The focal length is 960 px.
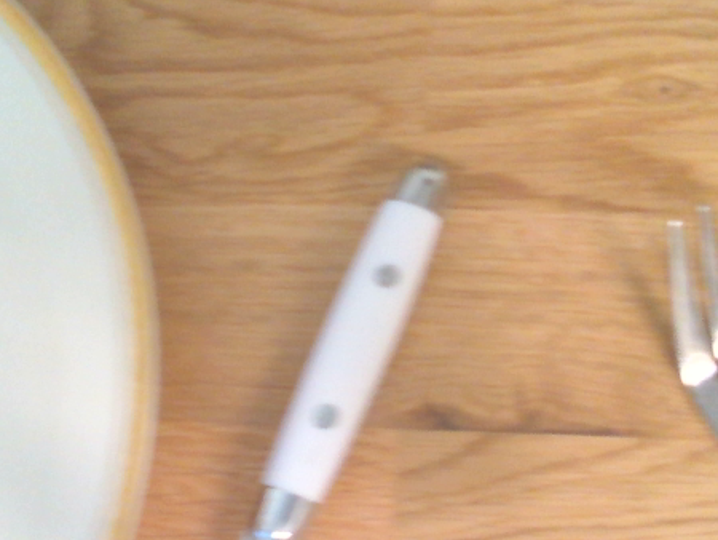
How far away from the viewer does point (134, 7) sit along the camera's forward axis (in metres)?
0.22

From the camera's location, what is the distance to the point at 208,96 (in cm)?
21.7

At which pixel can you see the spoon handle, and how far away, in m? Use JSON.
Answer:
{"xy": [355, 355], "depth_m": 0.193}

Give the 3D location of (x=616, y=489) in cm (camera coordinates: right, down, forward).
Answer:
(5.3, 4.6, 20.4)

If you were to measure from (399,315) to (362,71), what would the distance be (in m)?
0.06

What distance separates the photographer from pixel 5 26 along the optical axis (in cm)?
19.9

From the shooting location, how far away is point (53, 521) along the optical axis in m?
0.18

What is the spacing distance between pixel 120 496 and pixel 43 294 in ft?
0.14

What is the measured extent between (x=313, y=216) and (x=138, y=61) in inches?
2.09

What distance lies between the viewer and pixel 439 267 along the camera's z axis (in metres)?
0.21

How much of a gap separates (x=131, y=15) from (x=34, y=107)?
0.123 feet

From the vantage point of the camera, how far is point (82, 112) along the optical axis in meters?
0.20

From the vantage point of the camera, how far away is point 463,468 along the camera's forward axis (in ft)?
0.67

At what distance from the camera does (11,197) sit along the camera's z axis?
19.4 cm

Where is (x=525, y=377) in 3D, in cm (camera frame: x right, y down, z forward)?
(3.5, 2.3, 20.8)
